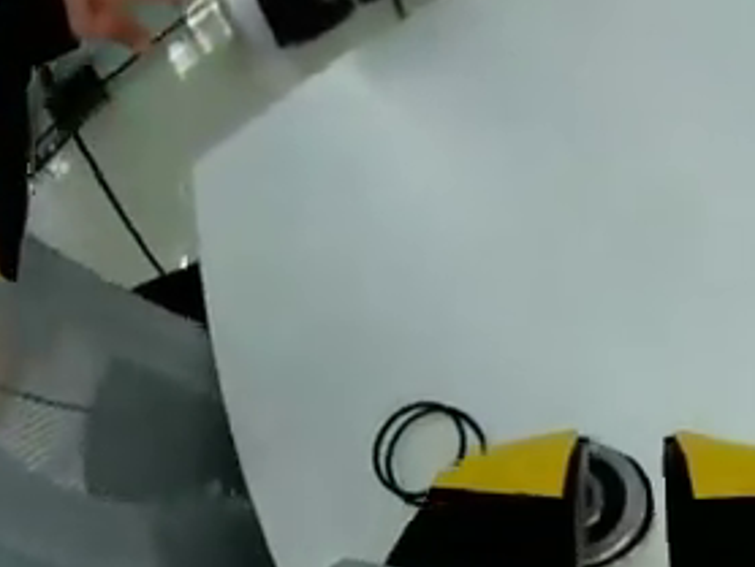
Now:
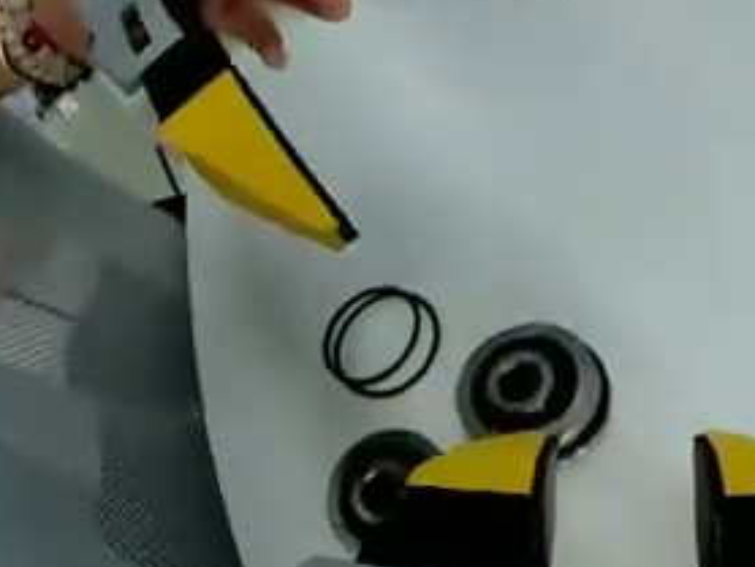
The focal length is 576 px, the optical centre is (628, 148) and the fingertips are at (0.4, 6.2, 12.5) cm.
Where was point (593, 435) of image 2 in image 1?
[639, 538]
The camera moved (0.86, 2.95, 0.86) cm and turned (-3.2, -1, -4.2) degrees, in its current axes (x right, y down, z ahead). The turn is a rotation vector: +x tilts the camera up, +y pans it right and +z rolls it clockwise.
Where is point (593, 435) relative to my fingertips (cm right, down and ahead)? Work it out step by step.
Match in image 1: (639, 538)
Lens distortion: too large to triangulate
Depth by eye ≈ 14.1 cm
Right of the camera ≈ -0.9 cm
Down from the camera ≈ 7.7 cm
From the fingertips = (right, down, depth) - fingertips = (-0.9, 7.7, 14.1) - (0.4, 6.2, 12.5) = (-1.3, 1.5, 1.6) cm
Would closing now pinch that exact spot? no
